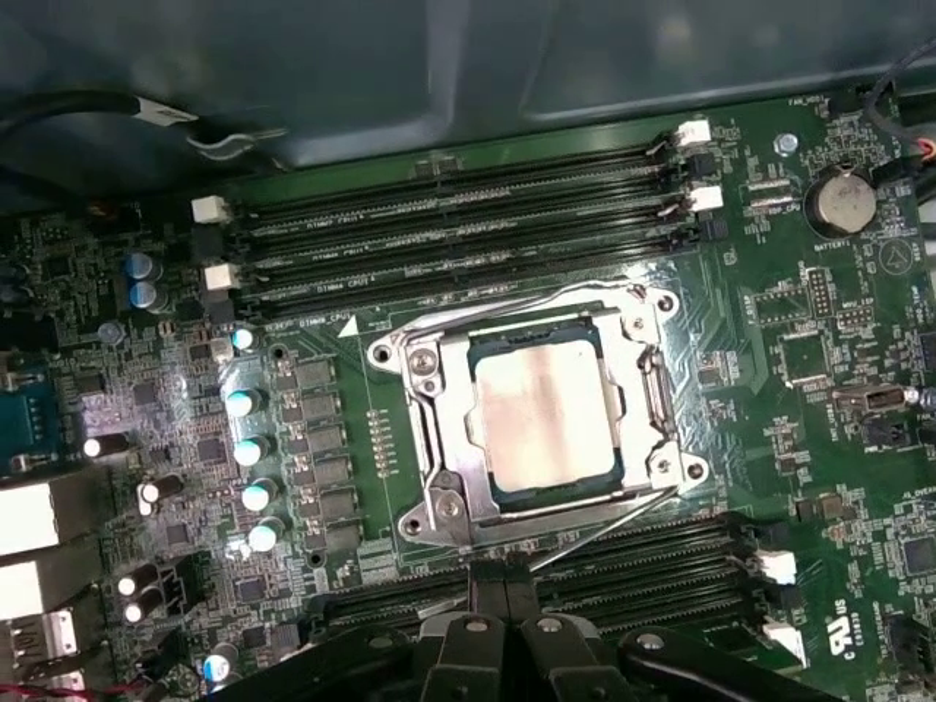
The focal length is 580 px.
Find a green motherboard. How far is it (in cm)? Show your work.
Position in the image: (746, 220)
Edge pixels: (115, 504), (924, 386)
Size in the image = sqrt((924 - 115)**2 + (504 - 386)**2) = 818 px
True size ~ 27.0 cm
Depth = focal length * true size / size in the image = 580 * 27.0 / 818 = 19.1 cm
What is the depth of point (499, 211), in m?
0.185
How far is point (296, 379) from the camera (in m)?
0.182
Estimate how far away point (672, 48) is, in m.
0.155
